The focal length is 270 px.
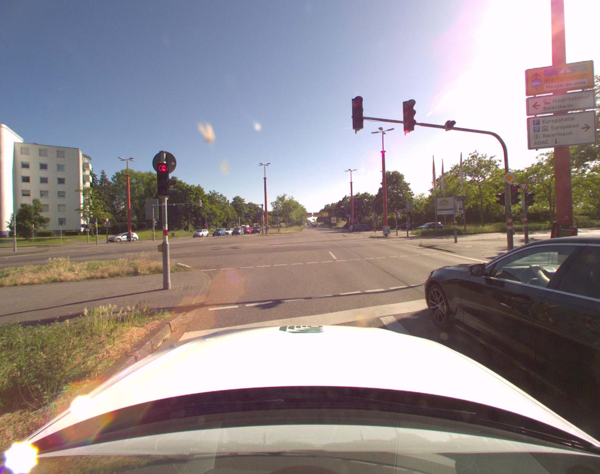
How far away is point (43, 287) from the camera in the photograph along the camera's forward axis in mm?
7665

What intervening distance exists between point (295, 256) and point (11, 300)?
970 cm

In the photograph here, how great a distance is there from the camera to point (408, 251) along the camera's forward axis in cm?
1506

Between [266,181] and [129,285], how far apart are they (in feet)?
138

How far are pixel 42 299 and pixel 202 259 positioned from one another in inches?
273

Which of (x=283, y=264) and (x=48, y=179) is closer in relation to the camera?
(x=283, y=264)

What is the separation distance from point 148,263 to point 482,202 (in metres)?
41.7

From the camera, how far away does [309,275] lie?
27.8 ft

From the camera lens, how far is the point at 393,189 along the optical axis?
208 ft

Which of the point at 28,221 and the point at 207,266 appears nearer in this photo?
the point at 207,266

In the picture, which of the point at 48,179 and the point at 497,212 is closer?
the point at 48,179

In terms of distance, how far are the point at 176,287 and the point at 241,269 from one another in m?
3.09

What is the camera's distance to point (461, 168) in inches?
1316

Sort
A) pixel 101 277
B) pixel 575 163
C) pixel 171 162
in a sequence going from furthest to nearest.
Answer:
pixel 575 163, pixel 101 277, pixel 171 162

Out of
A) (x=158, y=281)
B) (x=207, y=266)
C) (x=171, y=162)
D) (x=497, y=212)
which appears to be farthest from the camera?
(x=497, y=212)

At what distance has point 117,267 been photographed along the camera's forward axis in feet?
31.4

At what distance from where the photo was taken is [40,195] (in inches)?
2093

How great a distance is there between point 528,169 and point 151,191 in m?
85.9

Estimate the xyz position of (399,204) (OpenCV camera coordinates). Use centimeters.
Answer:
(2377, -767, 6349)

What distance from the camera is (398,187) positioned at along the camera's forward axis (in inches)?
2545

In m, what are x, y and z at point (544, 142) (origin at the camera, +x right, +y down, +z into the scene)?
(8.77, -3.37, 9.53)

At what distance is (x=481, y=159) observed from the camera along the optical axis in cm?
3538

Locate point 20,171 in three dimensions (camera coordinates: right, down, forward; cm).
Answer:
(-5480, -1264, 5130)
